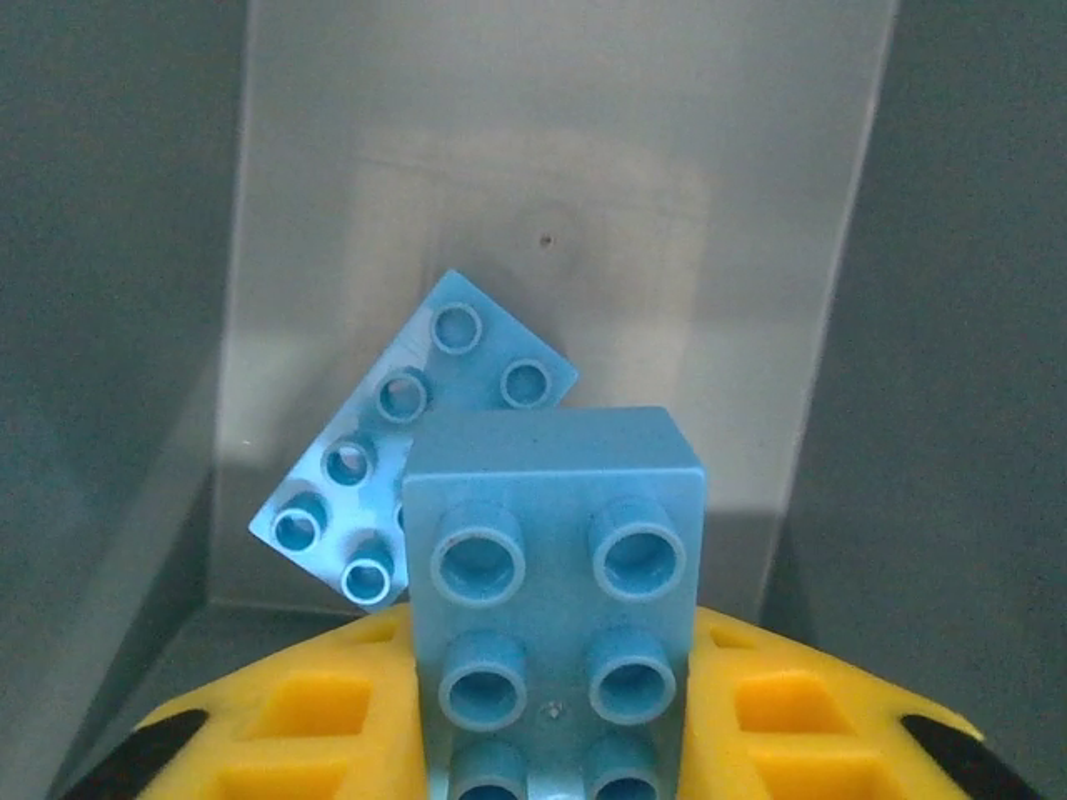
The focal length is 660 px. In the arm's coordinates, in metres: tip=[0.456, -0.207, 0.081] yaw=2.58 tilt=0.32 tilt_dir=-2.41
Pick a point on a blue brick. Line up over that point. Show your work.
Blue brick: at (559, 500)
Going straight down, the gripper lands at: (550, 646)
Offset right in the image ≈ -0.001 m
Offset up in the image ≈ 0.028 m
Image right, in the arm's axes = (cos(yaw), sin(yaw)) = (cos(2.58), sin(2.58)) = (-0.846, 0.533)
Image up, in the arm's axes = (-sin(yaw), cos(yaw)) = (-0.533, -0.846)
Move = offset right × image right + offset up × image up = -0.001 × (-0.846, 0.533) + 0.028 × (-0.533, -0.846) = (-0.014, -0.024) m
Target = tip + move = (0.456, -0.207) + (-0.014, -0.024) = (0.442, -0.231) m
Length of the move = √((-0.014)² + (-0.024)²) = 0.028 m
Lined up before moving (within 0.02 m)? 0.028 ≥ 0.02, so no
